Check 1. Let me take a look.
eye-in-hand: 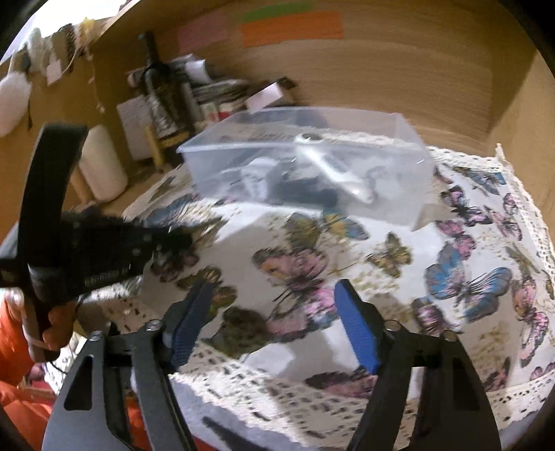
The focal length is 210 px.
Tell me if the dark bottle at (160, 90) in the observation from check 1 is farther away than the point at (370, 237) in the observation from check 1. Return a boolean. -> true
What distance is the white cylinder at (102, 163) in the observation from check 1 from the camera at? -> about 295 mm
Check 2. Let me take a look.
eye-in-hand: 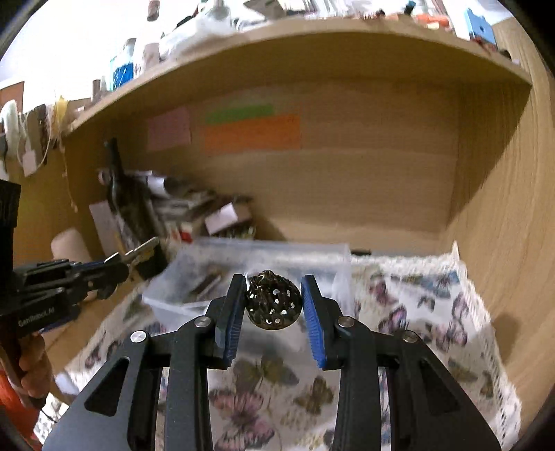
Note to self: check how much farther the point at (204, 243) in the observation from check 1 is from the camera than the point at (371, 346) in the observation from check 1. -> about 138 mm
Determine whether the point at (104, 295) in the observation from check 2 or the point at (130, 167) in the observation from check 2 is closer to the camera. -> the point at (104, 295) in the observation from check 2
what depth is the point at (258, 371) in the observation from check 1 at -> about 111 mm
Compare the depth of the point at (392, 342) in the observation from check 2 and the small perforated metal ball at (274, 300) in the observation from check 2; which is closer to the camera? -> the point at (392, 342) in the observation from check 2
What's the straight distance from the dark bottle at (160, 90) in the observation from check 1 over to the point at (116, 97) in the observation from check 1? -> about 171 mm
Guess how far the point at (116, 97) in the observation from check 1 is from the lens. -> about 309 mm
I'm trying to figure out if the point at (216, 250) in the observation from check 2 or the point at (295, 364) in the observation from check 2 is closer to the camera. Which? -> the point at (295, 364) in the observation from check 2
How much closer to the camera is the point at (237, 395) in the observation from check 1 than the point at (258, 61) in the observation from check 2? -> 89 mm
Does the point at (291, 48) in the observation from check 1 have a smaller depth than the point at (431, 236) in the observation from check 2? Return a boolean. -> true
